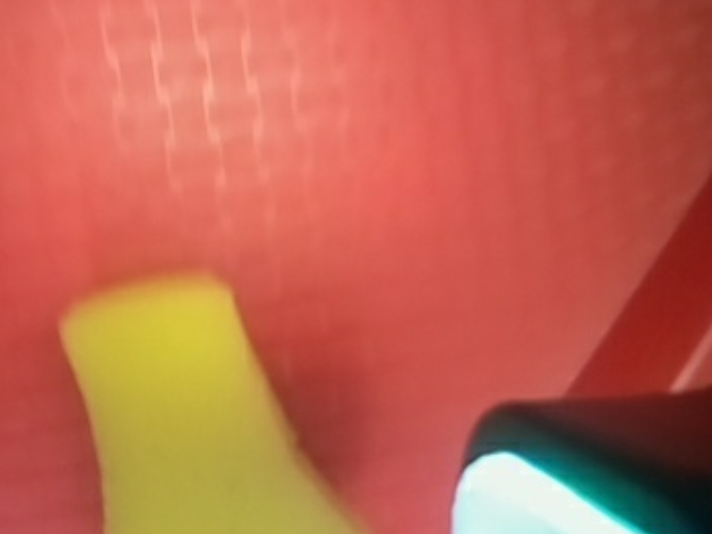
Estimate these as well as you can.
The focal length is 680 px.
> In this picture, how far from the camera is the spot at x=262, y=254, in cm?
Close to 12.7 cm.
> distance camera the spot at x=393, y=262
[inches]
Estimated at 5.3 in.
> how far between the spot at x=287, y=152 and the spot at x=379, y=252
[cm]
About 2.6 cm apart.
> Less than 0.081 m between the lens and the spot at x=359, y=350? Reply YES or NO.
NO.
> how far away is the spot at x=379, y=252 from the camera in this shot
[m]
Approximately 0.134 m.
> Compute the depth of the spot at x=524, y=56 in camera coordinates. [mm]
141 mm or so.
